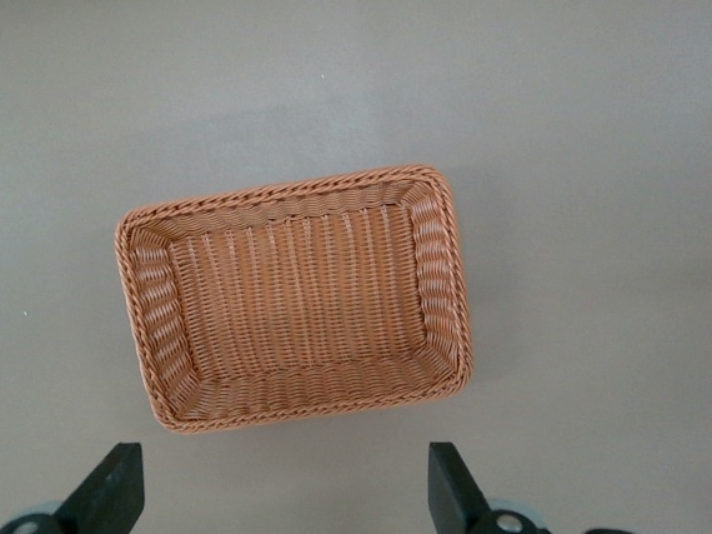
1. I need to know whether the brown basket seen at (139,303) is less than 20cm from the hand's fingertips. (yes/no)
no
